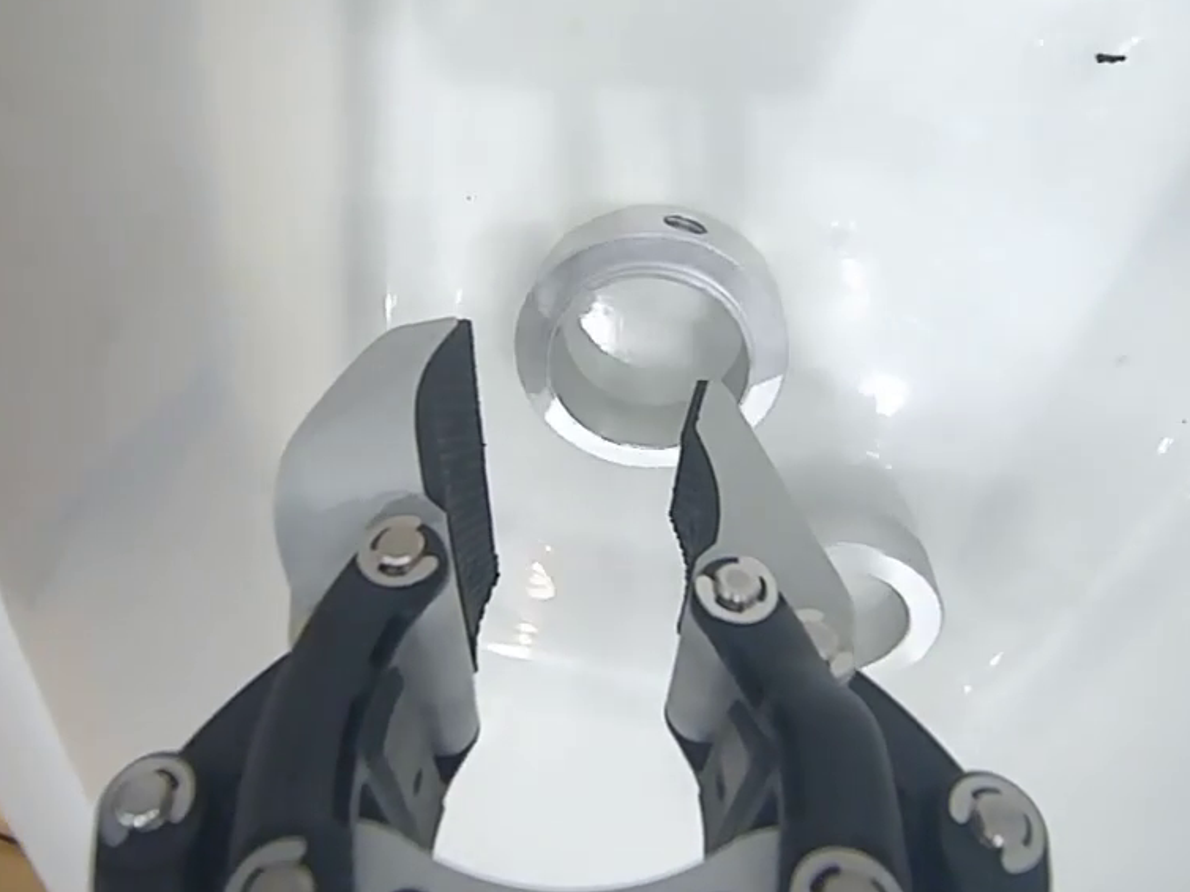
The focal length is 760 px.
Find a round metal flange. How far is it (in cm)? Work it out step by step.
Pixel: (570, 343)
Edge pixels: (527, 392), (769, 275)
Size in pixels = √((769 − 527)² + (392 − 275)²) = 269 px
True size ≈ 4.9 cm
Distance = focal length × true size / size in pixels = 760 × 4.9 / 269 = 13.8 cm
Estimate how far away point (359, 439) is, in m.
0.10
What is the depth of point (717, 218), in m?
0.14
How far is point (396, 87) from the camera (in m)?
0.13
